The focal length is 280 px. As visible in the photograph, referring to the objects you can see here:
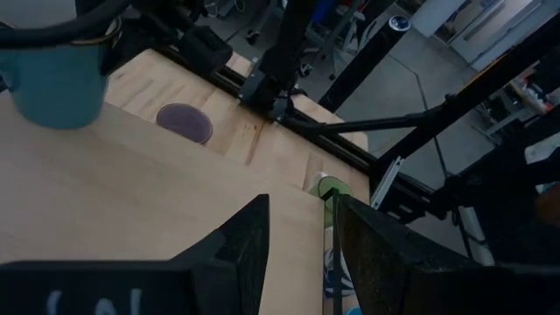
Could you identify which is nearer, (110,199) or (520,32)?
(110,199)

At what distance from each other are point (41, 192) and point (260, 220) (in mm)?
272

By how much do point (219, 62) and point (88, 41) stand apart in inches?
4.07

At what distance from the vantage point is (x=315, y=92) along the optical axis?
2693mm

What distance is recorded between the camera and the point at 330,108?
2047mm

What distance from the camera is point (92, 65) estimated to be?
0.814 ft

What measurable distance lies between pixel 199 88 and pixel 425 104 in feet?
12.869

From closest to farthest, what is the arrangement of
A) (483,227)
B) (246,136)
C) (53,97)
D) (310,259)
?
(53,97)
(310,259)
(246,136)
(483,227)

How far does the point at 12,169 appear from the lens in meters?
0.252

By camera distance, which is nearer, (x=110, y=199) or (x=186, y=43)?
(x=186, y=43)

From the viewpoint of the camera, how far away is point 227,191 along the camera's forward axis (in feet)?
1.168

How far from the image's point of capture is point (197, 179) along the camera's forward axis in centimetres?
34.3

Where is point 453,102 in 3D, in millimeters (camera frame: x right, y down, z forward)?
(370, -124, 606)

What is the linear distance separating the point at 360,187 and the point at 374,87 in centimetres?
299.5

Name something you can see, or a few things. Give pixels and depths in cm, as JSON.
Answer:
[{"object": "teal mug", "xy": [52, 79], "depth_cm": 23.9}]

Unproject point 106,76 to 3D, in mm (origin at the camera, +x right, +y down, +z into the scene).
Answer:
(-174, -83, 278)

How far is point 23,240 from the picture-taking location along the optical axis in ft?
0.745

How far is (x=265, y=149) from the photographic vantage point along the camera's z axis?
64.7cm
